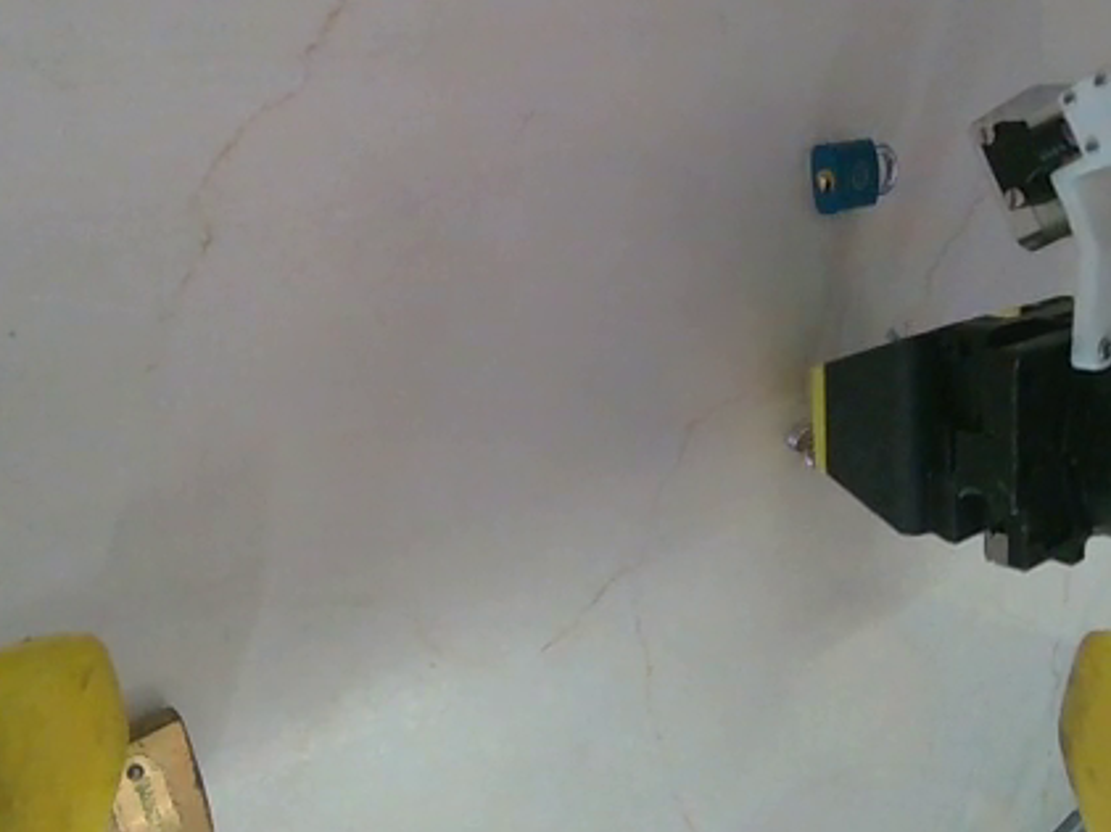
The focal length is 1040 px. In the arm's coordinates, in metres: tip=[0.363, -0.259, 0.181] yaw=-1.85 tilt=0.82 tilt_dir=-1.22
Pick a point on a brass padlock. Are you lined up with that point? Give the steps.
Brass padlock: at (154, 806)
Where the gripper would land, going straight down: (91, 473)
Error right in the image ≈ 0.007 m
Error up in the image ≈ -0.070 m
Image right, in the arm's axes = (cos(yaw), sin(yaw)) = (cos(-1.85), sin(-1.85)) = (-0.276, -0.961)
Image up, in the arm's axes = (-sin(yaw), cos(yaw)) = (0.961, -0.276)
Move = error right × image right + error up × image up = 0.007 × (-0.276, -0.961) + (-0.070) × (0.961, -0.276) = (-0.069, 0.013) m
Goal = tip + move = (0.363, -0.259) + (-0.069, 0.013) = (0.294, -0.246) m
Distance to move = √((-0.069)² + 0.013²) = 0.070 m
Lined up (within 0.02 m)? 0.070 ≥ 0.02, so no
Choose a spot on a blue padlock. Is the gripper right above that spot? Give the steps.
Blue padlock: at (856, 175)
Where the gripper would land, going straight down: (91, 473)
Error right in the image ≈ 0.247 m
Error up in the image ≈ 0.077 m
Image right, in the arm's axes = (cos(yaw), sin(yaw)) = (cos(-1.85), sin(-1.85)) = (-0.276, -0.961)
Image up, in the arm's axes = (-sin(yaw), cos(yaw)) = (0.961, -0.276)
Move = error right × image right + error up × image up = 0.247 × (-0.276, -0.961) + 0.077 × (0.961, -0.276) = (0.006, -0.259) m
Goal = tip + move = (0.363, -0.259) + (0.006, -0.259) = (0.369, -0.518) m
Distance to move = √(0.006² + (-0.259)²) = 0.259 m
Lined up (within 0.02 m)? 0.259 ≥ 0.02, so no
